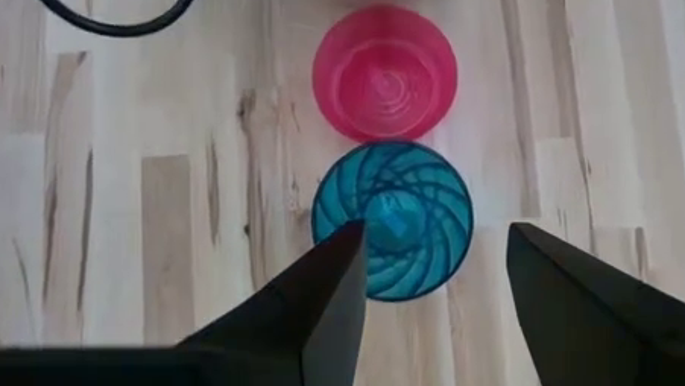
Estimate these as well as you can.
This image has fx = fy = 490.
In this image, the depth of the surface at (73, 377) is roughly 1.4 inches.
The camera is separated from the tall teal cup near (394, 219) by 10.6 inches.
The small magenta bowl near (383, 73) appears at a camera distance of 16.9 inches.
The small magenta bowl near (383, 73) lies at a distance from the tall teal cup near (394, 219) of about 7.8 inches.
